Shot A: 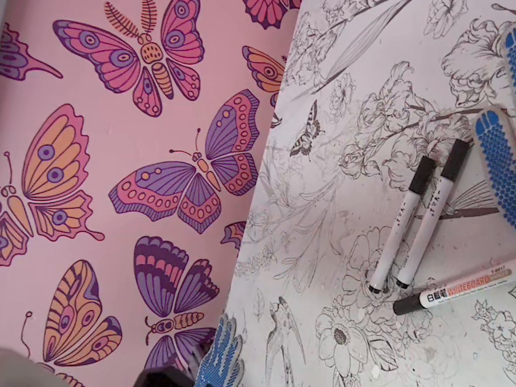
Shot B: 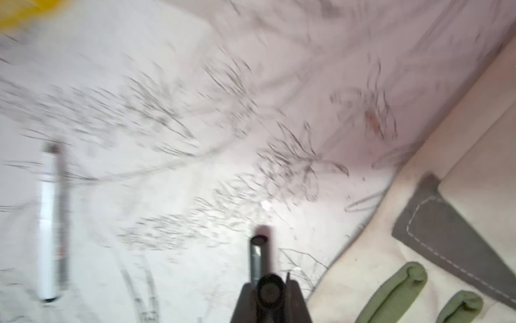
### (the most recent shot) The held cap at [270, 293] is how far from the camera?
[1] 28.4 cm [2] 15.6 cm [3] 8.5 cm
3

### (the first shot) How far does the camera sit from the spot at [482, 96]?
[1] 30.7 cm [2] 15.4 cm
1

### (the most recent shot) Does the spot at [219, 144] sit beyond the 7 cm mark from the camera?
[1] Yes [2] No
1

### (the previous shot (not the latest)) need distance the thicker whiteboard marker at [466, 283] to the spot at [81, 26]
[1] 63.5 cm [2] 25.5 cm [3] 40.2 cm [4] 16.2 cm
1

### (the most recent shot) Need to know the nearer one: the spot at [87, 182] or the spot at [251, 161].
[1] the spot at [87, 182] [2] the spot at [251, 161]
2

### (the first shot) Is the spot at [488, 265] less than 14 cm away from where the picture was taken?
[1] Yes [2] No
2

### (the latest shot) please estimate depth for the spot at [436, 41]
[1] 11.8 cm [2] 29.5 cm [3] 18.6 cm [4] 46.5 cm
1

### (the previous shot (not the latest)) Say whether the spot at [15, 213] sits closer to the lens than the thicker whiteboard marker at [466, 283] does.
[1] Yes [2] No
2

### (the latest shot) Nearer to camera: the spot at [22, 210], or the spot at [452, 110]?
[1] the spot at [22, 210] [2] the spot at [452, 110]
2

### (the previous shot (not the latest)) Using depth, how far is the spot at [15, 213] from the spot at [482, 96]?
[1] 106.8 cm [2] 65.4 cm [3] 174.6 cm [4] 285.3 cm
2

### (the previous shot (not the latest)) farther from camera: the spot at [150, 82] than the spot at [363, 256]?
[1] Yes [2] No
1

